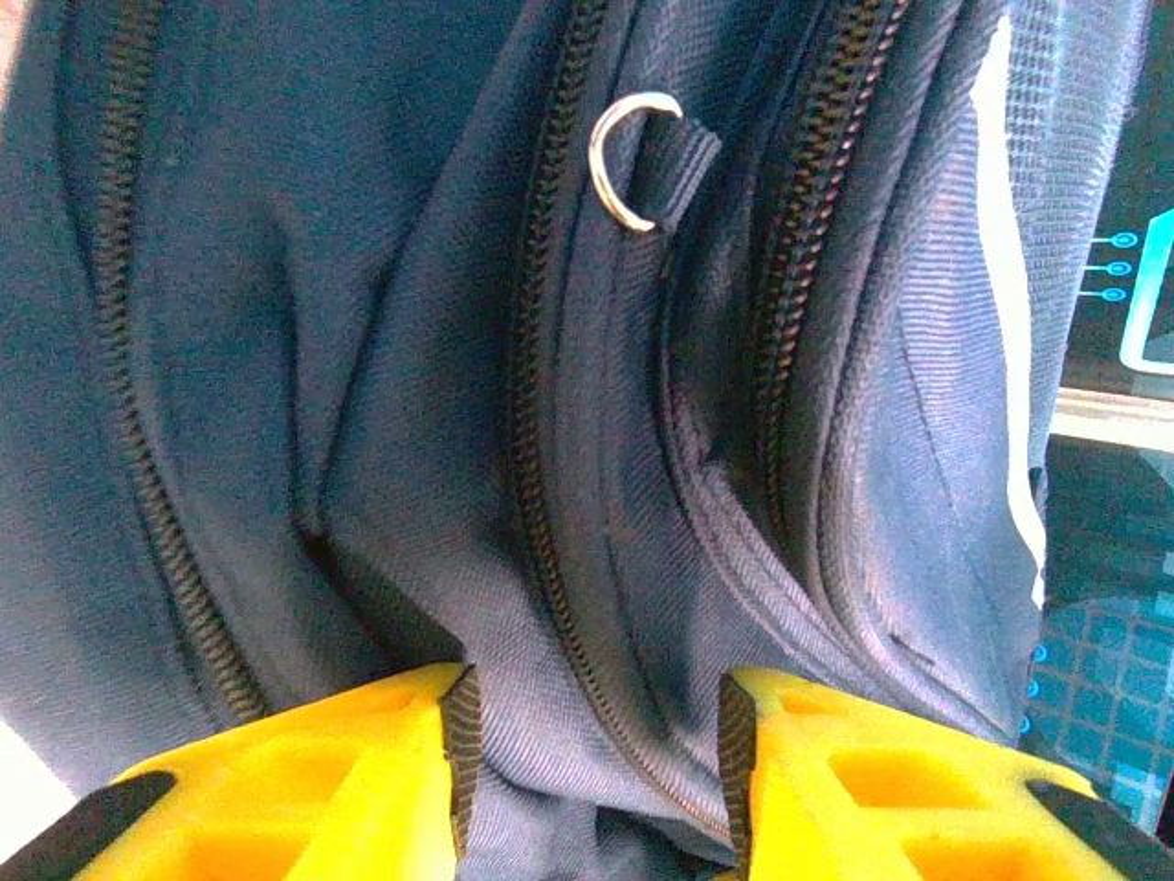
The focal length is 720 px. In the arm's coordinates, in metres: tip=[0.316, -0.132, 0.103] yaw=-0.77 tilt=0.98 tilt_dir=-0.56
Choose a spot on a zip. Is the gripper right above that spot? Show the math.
Zip: pixel (136, 35)
Where the gripper would land: (563, 686)
Offset right in the picture ~ -0.020 m
Offset up in the picture ~ 0.081 m
Picture right, in the arm's axes = (cos(yaw), sin(yaw)) = (cos(-0.77), sin(-0.77)) = (0.718, -0.696)
Picture up, in the arm's axes = (-sin(yaw), cos(yaw)) = (0.696, 0.718)
Move = offset right * picture right + offset up * picture up = -0.020 * (0.718, -0.696) + 0.081 * (0.696, 0.718) = (0.042, 0.072) m
Target = tip + move = (0.316, -0.132) + (0.042, 0.072) = (0.358, -0.060) m
Length of the move = sqrt(0.042**2 + 0.072**2) = 0.083 m
Lined up (within 0.02 m)? 0.083 >= 0.02, so no
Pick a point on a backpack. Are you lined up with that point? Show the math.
Backpack: pixel (422, 349)
Where the gripper would land: (563, 686)
Offset right in the picture ~ -0.005 m
Offset up in the picture ~ 0.045 m
Picture right, in the arm's axes = (cos(yaw), sin(yaw)) = (cos(-0.77), sin(-0.77)) = (0.718, -0.696)
Picture up, in the arm's axes = (-sin(yaw), cos(yaw)) = (0.696, 0.718)
Move = offset right * picture right + offset up * picture up = -0.005 * (0.718, -0.696) + 0.045 * (0.696, 0.718) = (0.028, 0.036) m
Target = tip + move = (0.316, -0.132) + (0.028, 0.036) = (0.344, -0.096) m
Length of the move = sqrt(0.028**2 + 0.036**2) = 0.046 m
Lined up (within 0.02 m)? 0.046 >= 0.02, so no
